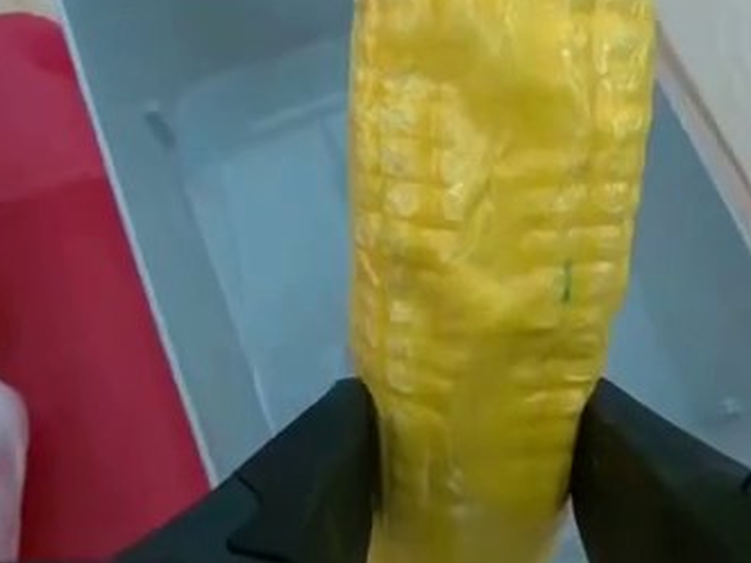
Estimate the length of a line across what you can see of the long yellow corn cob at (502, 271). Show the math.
Actual span ≈ 3.4 cm
Endpoints: (352, 271), (629, 271)
Span in the image = 629 − 352 = 277 px
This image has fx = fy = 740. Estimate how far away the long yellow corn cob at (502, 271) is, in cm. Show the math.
Depth = focal length × actual span / span in the image = 740 × 3.4 / 277 = 9.1 cm
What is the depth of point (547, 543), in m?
0.103
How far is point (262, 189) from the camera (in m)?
0.233
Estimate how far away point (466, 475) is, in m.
0.095
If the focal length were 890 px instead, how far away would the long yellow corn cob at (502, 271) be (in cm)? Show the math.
Depth = focal length × actual span / span in the image = 890 × 3.4 / 277 = 10.9 cm
